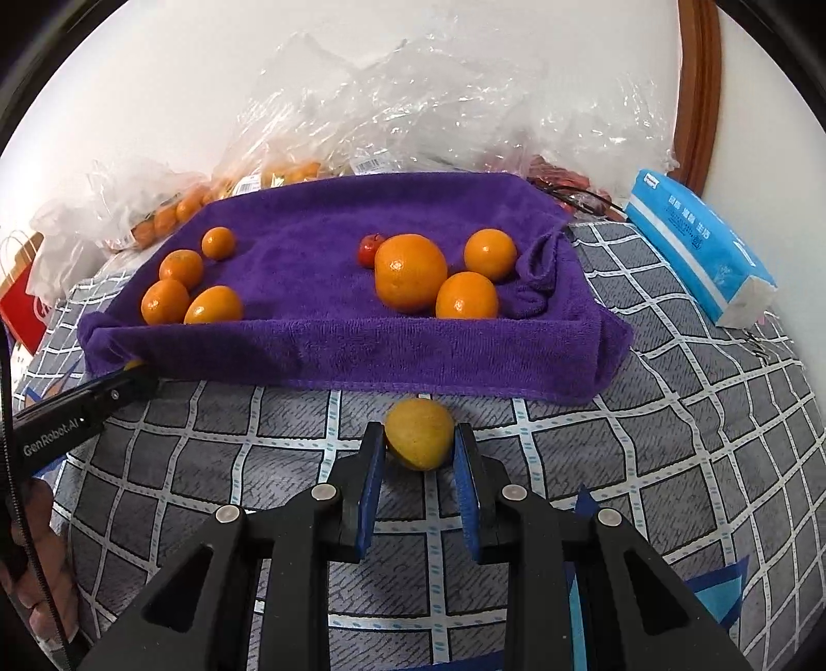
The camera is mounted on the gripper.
1. Printing this photo line by line beginning at the top, would the small red fruit at pixel 365,248 start printing earlier than the yellow-green round fruit at pixel 417,425?
[A] no
[B] yes
B
2. Tearing strips off a print of this image starting at its top, which of the small red fruit at pixel 365,248 or the yellow-green round fruit at pixel 417,425 is torn away first?
[A] the yellow-green round fruit
[B] the small red fruit
B
